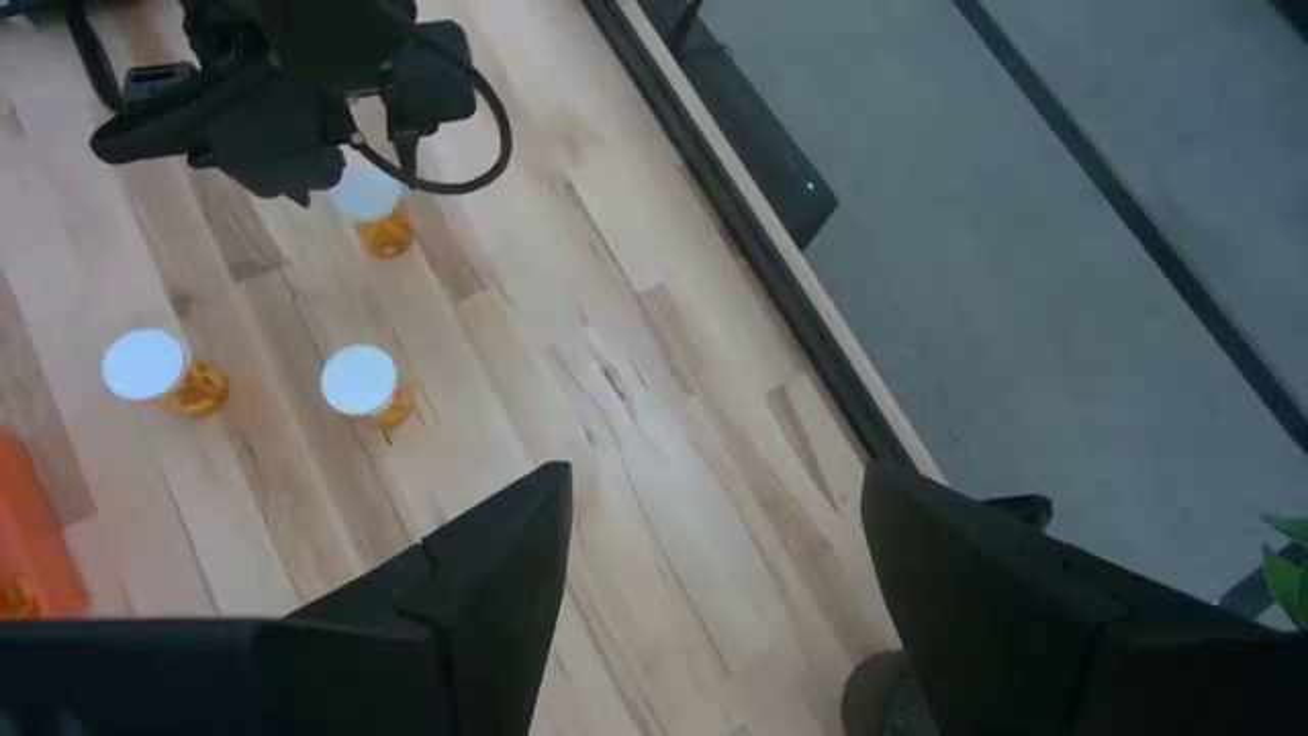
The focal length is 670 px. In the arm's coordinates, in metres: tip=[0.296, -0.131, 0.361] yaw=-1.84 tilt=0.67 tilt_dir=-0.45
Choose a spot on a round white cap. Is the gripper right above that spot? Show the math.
Round white cap: pixel (364, 193)
Where the gripper would land: (595, 552)
Offset right in the image ≈ -0.165 m
Offset up in the image ≈ 0.230 m
Image right, in the arm's axes = (cos(yaw), sin(yaw)) = (cos(-1.84), sin(-1.84)) = (-0.266, -0.964)
Image up, in the arm's axes = (-sin(yaw), cos(yaw)) = (0.964, -0.266)
Move = offset right × image right + offset up × image up = -0.165 × (-0.266, -0.964) + 0.230 × (0.964, -0.266) = (0.266, 0.098) m
New position = tip + move = (0.296, -0.131) + (0.266, 0.098) = (0.562, -0.033) m
Distance to move = √(0.266² + 0.098²) = 0.283 m
Lined up (within 0.02 m)? 0.283 ≥ 0.02, so no
